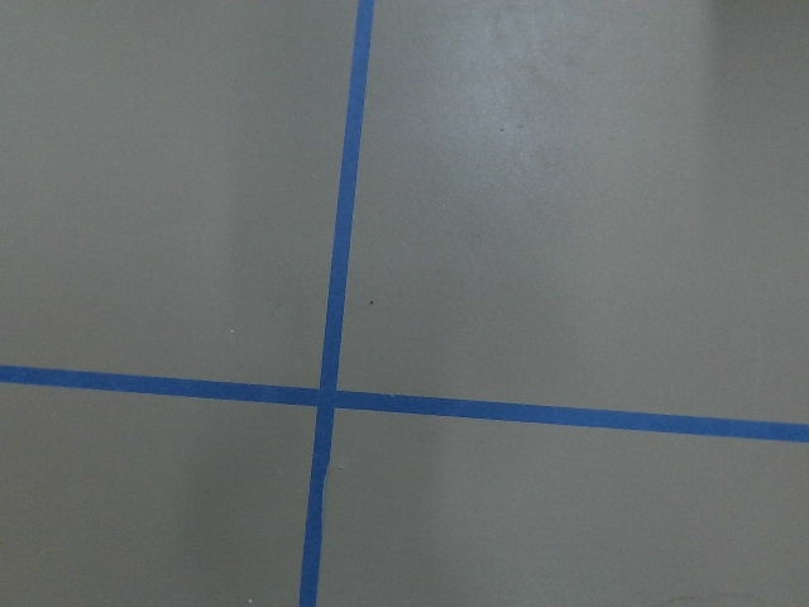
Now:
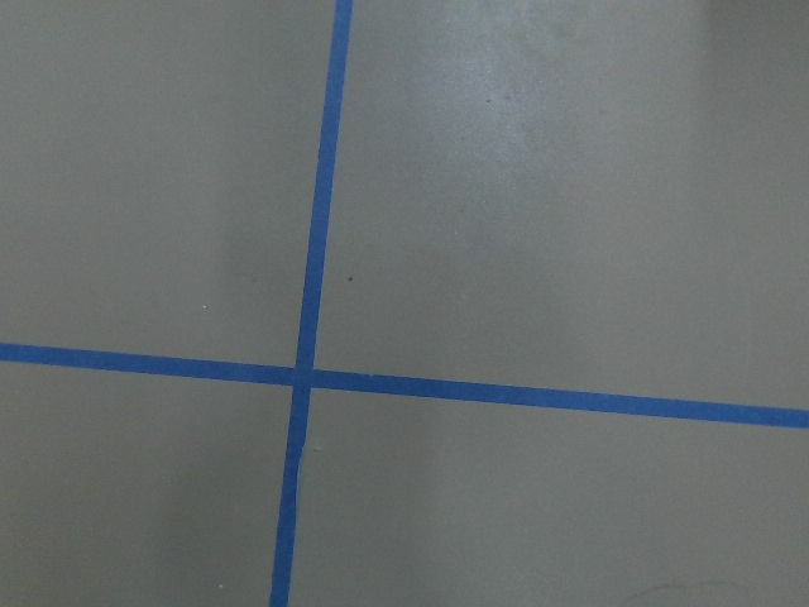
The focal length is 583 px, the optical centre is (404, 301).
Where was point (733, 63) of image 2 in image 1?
[739, 90]
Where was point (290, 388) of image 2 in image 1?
[314, 409]
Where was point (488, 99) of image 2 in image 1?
[501, 128]
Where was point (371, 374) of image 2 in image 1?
[392, 395]
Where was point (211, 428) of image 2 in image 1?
[239, 447]
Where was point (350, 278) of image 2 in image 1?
[371, 302]
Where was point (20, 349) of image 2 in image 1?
[57, 373]
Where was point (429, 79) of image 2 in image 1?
[444, 109]
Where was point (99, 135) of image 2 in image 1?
[130, 168]
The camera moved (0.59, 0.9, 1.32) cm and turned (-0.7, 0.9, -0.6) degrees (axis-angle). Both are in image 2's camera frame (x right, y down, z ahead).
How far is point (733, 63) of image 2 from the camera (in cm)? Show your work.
Same point in image 1: (739, 90)
Lens distortion: small
With the camera's turn undone = (739, 90) rotated by (0.7, -0.9, 0.6) degrees = (731, 87)
Parallax in y = 87 - 63 = 24 px
Pixels from centre = 87 - 301 = -214 px
Depth = (focal length * move down - pixels from centre * move ahead) / parallax = (583 * 0.9 - (-214) * 1.32) / 24 = (524.7 - (-282.48)) / 24 = 807.18 / 24 = 33.6 cm
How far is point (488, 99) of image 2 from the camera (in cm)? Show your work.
Same point in image 1: (501, 128)
Lens distortion: small
With the camera's turn undone = (501, 128) rotated by (0.7, -0.9, 0.6) degrees = (494, 122)
Parallax in y = 122 - 99 = 23 px
Pixels from centre = 122 - 301 = -179 px
Depth = (focal length * move down - pixels from centre * move ahead) / parallax = (583 * 0.9 - (-179) * 1.32) / 23 = (524.7 - (-236.28)) / 23 = 760.98 / 23 = 33.1 cm
